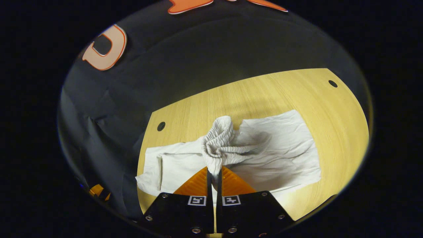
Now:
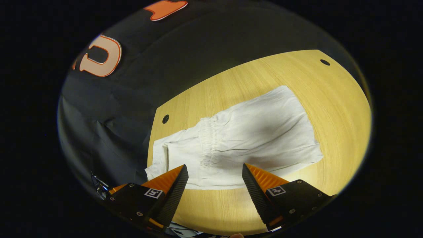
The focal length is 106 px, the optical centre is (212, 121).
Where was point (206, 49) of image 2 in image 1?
[219, 57]
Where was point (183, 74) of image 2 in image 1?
[188, 80]
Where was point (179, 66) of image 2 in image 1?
[186, 71]
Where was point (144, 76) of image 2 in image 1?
[145, 77]
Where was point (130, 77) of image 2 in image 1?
[130, 74]
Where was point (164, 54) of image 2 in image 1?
[172, 55]
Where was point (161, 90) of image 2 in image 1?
[160, 94]
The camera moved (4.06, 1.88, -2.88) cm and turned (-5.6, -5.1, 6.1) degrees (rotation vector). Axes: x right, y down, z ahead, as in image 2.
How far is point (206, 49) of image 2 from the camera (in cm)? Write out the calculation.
In image 1: (219, 57)
Lens distortion: too large to triangulate
Depth ~ 29.7 cm
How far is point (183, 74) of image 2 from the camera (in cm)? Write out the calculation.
In image 1: (188, 80)
Lens distortion: too large to triangulate
Depth ~ 39.9 cm
